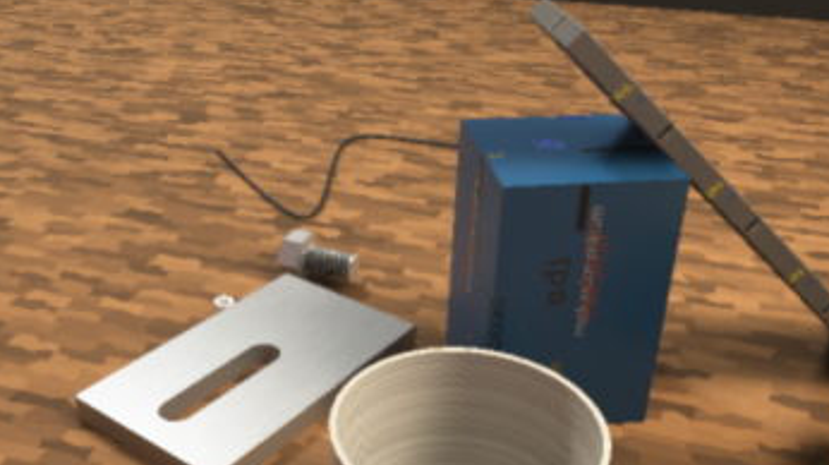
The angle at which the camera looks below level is 27°.
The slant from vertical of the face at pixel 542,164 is 90°.
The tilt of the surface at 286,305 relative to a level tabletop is 0°.
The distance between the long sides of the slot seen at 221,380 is 1.7 centimeters.
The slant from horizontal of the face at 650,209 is 90°.
